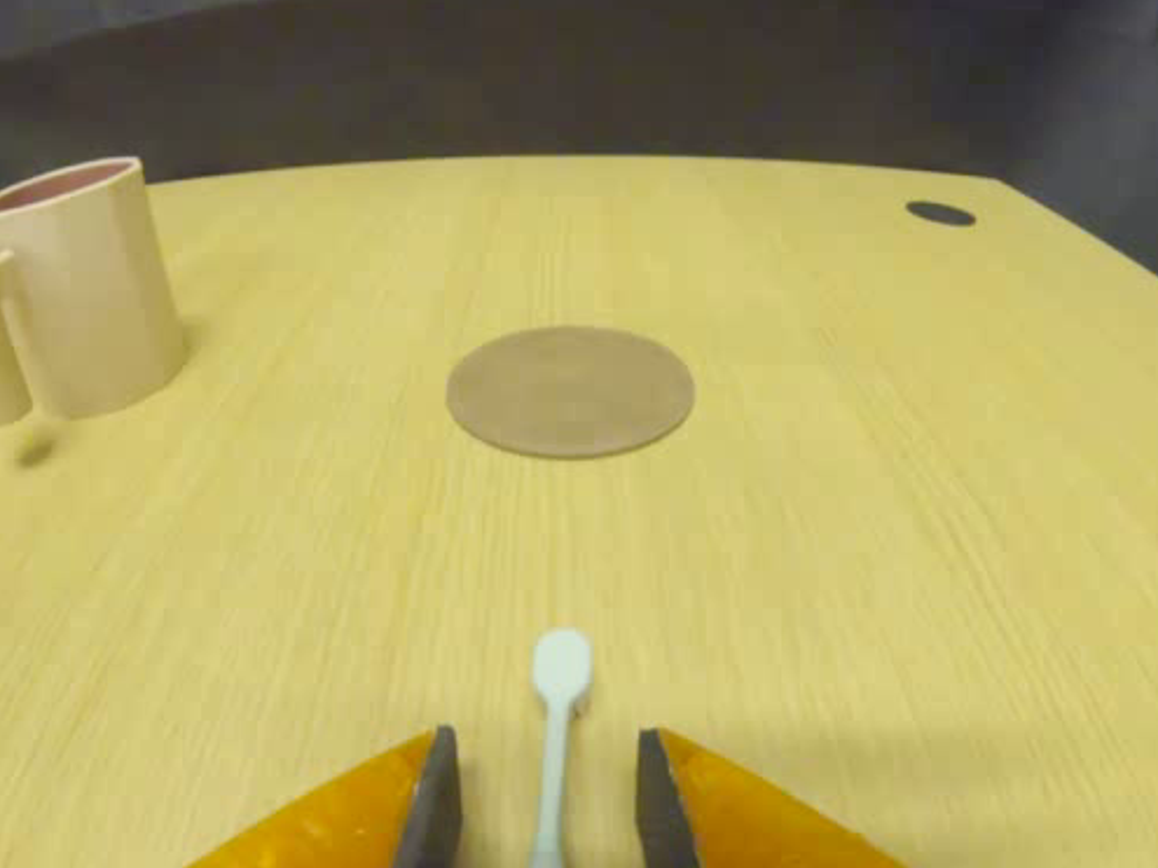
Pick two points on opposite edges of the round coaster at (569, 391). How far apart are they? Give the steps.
True span ~ 10.2 cm
Opposite edges: (445, 393), (695, 393)
Span in pixels = 695 - 445 = 250 px
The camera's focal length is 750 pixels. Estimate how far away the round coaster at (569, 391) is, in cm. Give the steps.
Depth = focal length * true span / span in pixels = 750 * 10.2 / 250 = 30.6 cm
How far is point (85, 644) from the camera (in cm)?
18.7
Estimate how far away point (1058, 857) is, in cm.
12.3
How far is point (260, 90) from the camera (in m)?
0.587
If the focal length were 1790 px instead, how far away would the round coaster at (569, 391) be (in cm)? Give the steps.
Depth = focal length * true span / span in pixels = 1790 * 10.2 / 250 = 73.0 cm
